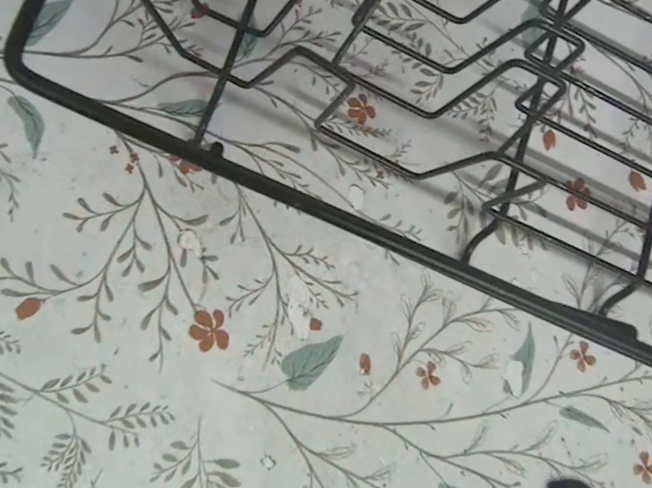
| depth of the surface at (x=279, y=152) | 28 centimetres |
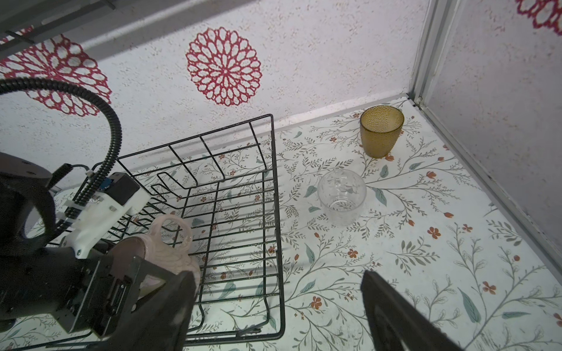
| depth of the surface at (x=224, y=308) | 32 centimetres |
